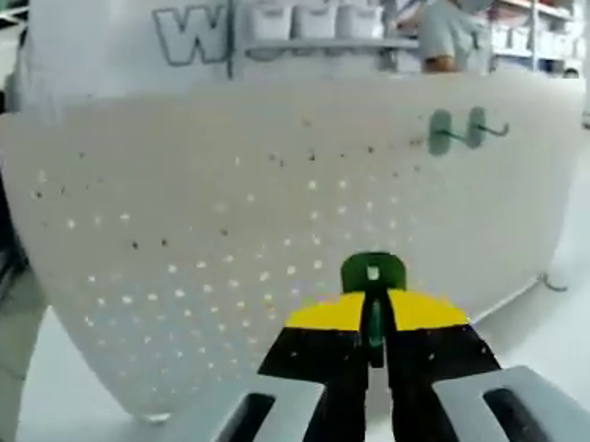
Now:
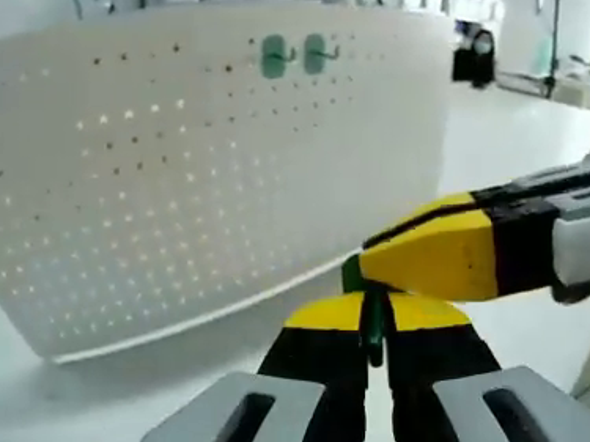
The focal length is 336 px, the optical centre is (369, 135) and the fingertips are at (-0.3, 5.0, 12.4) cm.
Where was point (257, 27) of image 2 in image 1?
[417, 102]
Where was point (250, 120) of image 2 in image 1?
[396, 190]
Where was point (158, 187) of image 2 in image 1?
[274, 251]
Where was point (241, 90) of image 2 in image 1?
[397, 167]
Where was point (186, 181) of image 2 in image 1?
[310, 245]
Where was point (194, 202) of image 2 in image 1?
[316, 266]
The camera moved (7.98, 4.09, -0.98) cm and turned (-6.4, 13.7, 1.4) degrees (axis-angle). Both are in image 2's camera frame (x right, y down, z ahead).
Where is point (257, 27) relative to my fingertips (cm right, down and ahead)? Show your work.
Same point in image 1: (417, 102)
Lens distortion: too large to triangulate
Estimated depth ≈ 30.9 cm
Right of the camera ≈ -11.2 cm
Down from the camera ≈ -10.8 cm
Offset = (right, down, depth) - fingertips = (-11.2, -10.8, 30.9) - (-0.3, 5.0, 12.4) = (-10.9, -15.8, 18.5) cm
Between the fingers? no
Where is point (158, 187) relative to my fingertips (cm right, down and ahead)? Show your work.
Same point in image 1: (274, 251)
Lens distortion: too large to triangulate
Estimated depth ≈ 28.1 cm
Right of the camera ≈ -20.9 cm
Down from the camera ≈ 5.2 cm
Offset = (right, down, depth) - fingertips = (-20.9, 5.2, 28.1) - (-0.3, 5.0, 12.4) = (-20.6, 0.2, 15.7) cm
Between the fingers? no
